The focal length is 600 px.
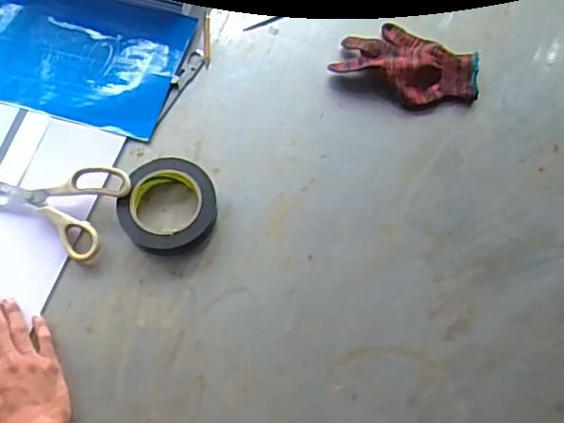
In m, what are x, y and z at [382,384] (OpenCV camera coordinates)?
(0.107, 0.185, 0.642)

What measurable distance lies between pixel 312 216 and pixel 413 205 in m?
0.12

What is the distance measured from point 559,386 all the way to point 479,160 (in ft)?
0.91

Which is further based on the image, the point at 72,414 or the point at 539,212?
the point at 539,212

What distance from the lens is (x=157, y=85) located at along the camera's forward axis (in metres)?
0.78

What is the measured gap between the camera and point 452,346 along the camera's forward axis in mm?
662

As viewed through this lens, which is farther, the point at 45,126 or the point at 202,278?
the point at 45,126

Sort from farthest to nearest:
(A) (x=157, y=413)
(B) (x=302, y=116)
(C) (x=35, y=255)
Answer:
1. (B) (x=302, y=116)
2. (C) (x=35, y=255)
3. (A) (x=157, y=413)

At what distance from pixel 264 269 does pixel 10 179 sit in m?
0.33

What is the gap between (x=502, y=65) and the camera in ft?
2.64

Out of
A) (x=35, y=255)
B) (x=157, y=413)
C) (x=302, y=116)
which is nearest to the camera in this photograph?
(x=157, y=413)

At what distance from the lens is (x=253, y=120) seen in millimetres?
768

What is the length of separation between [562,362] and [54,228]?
587 millimetres

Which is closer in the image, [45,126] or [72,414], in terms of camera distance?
[72,414]

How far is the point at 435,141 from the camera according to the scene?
2.469 ft

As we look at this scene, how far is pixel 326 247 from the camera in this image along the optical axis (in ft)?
2.28

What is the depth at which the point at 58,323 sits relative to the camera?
66.6 cm

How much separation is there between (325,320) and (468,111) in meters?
0.33

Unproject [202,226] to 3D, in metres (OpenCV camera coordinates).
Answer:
(-0.092, 0.017, 0.692)

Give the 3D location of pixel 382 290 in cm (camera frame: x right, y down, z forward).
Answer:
(11.3, 8.9, 67.9)

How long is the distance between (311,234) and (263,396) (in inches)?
7.42

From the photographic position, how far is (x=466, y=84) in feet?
2.54

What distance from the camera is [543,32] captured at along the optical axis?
82.2 cm
